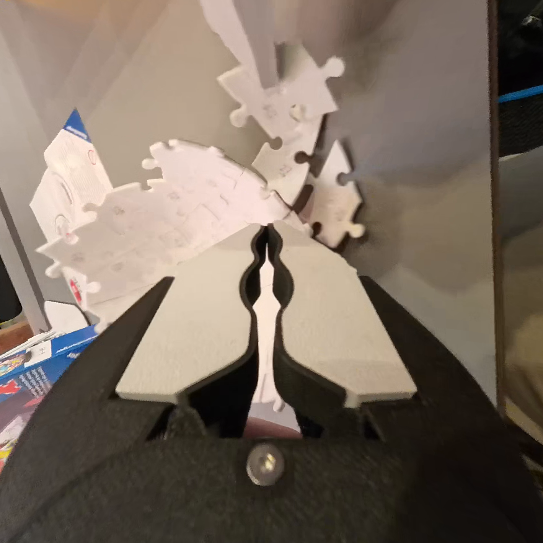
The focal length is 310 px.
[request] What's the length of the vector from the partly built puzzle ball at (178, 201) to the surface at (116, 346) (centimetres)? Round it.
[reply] Around 8 cm
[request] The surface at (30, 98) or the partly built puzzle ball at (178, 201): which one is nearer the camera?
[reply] The partly built puzzle ball at (178, 201)
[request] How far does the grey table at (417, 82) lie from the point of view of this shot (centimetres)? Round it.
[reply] Around 10 cm
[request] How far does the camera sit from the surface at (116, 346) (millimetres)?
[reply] Around 74 mm
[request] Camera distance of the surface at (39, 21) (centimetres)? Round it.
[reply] Around 22 cm
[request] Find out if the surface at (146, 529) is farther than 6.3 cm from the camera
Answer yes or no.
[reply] No
